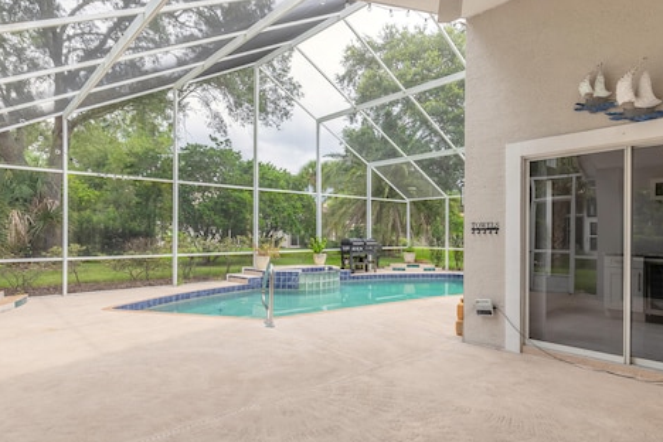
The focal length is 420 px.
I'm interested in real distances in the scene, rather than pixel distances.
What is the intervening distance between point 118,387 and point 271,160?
909 cm

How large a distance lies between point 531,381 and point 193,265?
876 cm

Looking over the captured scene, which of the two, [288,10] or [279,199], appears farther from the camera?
[279,199]

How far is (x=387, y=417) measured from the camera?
2.84 metres

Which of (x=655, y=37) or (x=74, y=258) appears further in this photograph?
(x=74, y=258)

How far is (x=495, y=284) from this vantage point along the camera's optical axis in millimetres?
4777

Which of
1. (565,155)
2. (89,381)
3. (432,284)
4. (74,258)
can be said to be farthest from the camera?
(432,284)

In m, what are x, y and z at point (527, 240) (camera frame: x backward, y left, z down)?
(-4.58, -2.12, 0.21)

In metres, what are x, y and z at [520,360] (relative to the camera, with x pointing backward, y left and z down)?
(-4.27, -1.92, 1.42)

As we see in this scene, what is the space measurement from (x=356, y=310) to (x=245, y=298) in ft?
11.4

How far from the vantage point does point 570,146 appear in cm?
419

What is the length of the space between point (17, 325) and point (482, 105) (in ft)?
21.5

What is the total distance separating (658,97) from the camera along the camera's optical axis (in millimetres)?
3672

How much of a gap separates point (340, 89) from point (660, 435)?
32.2 feet

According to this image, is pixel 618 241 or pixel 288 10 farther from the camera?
pixel 288 10

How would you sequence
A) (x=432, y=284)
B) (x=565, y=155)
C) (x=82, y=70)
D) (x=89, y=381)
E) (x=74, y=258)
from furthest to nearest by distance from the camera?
(x=432, y=284) > (x=74, y=258) > (x=82, y=70) > (x=565, y=155) > (x=89, y=381)

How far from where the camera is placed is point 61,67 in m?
5.82

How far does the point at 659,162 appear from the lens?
3.81 m

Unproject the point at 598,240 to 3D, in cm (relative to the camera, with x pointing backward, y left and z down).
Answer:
(-418, -262, 19)

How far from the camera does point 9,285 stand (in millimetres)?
8694

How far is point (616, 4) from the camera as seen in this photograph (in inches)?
155

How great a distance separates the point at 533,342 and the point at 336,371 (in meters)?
2.24

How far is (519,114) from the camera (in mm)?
4615
